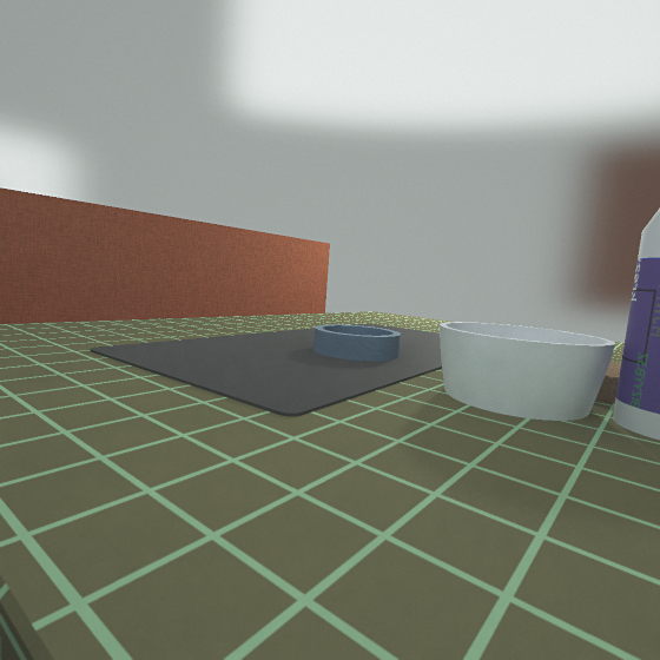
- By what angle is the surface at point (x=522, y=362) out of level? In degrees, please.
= 82
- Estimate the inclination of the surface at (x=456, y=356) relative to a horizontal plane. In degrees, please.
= 81
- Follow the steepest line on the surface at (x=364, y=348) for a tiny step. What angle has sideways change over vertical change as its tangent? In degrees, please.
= 0
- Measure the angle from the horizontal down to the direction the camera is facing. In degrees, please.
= 7
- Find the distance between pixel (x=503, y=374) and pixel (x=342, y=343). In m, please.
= 0.176
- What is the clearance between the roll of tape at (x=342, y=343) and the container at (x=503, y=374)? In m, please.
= 0.078
